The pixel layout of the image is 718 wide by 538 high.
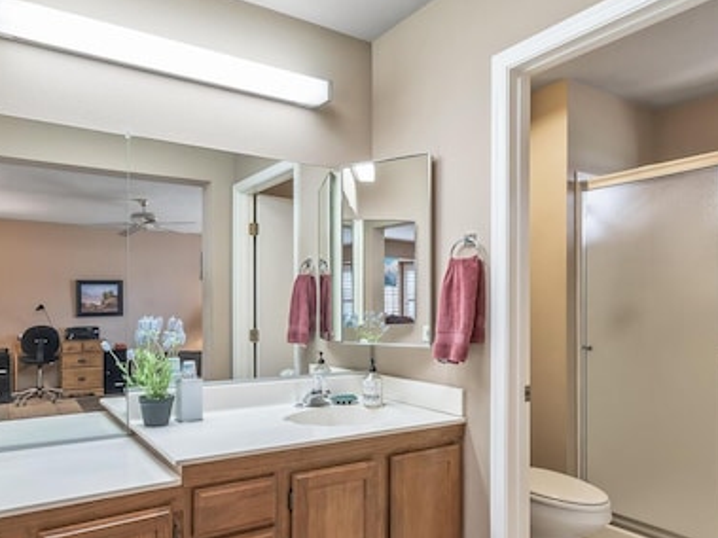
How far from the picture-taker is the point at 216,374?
2.04m

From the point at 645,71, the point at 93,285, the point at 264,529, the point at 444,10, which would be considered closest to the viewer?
the point at 264,529

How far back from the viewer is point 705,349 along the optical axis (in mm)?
2618

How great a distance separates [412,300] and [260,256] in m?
0.70

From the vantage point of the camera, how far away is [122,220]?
1882mm

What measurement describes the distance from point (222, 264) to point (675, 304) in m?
2.29

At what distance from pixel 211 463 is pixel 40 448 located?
0.67 meters

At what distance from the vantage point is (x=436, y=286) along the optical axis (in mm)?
2191

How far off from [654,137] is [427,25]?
76.3 inches

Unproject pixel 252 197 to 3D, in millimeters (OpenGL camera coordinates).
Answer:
(-469, 302, -2208)

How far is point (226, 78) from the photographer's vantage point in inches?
82.0

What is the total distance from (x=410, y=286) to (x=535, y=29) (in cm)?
106

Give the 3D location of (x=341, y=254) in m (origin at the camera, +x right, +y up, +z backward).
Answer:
(-0.09, 0.06, -2.42)

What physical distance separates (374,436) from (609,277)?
1911 millimetres

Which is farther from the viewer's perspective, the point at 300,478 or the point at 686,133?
the point at 686,133

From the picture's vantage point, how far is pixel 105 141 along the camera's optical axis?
6.09ft

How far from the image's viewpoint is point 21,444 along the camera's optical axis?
1595 millimetres

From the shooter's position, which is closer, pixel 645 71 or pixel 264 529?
pixel 264 529

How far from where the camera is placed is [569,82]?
9.64 ft

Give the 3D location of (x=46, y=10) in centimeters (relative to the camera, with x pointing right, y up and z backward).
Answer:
(-104, 85, -169)

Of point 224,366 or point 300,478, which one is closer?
point 300,478

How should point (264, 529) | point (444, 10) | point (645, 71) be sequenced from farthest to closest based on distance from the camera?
point (645, 71), point (444, 10), point (264, 529)

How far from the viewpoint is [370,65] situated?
2.59 m
